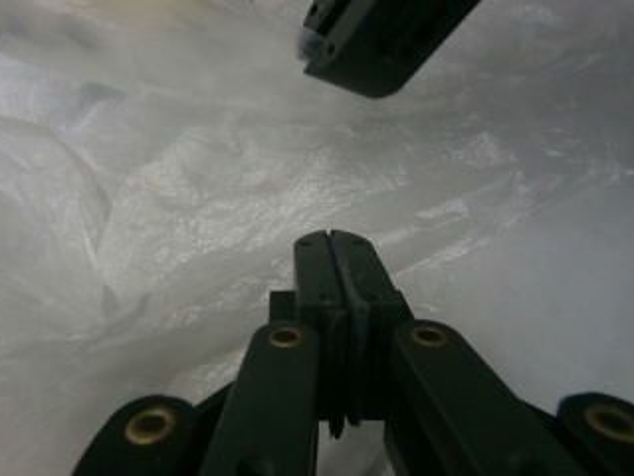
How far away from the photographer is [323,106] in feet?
0.479

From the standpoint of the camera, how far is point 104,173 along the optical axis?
139 mm

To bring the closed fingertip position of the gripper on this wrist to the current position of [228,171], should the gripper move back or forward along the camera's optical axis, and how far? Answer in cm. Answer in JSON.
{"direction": "forward", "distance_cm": 2.3}

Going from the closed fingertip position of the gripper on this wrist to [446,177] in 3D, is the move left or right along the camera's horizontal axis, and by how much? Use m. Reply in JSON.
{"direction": "right", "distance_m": 0.035}

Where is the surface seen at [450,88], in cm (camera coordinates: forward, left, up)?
(14.7, -4.5, 5.0)

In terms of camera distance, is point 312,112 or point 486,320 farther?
point 312,112

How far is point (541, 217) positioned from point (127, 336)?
119 millimetres

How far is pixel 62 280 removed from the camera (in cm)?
12.3

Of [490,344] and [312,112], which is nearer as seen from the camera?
[490,344]

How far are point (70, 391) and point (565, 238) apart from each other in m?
0.138

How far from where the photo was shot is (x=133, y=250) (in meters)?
0.126

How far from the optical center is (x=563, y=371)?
104mm

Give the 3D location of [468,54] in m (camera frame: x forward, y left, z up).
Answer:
(0.153, -0.053, 0.064)

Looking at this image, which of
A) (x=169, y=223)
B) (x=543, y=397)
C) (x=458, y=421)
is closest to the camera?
(x=458, y=421)

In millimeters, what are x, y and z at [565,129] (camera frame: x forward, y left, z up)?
(136, -76, 33)

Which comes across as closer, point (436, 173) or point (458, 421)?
point (458, 421)

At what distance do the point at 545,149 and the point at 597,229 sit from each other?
1.11 inches

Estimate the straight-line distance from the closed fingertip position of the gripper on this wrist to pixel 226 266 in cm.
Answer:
3.1

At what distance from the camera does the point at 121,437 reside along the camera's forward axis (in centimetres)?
5.1

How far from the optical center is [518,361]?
106mm

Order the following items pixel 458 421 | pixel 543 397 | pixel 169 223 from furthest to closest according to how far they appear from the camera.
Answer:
pixel 169 223
pixel 543 397
pixel 458 421

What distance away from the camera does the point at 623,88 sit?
14.2 cm

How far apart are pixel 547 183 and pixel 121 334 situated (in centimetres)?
12.8

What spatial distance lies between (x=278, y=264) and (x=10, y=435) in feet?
0.262

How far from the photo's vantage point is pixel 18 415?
106mm

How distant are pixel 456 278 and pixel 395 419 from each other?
2.14 inches

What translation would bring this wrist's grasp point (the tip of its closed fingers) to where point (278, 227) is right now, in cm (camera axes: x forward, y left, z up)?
(1.3, 1.5, 1.1)
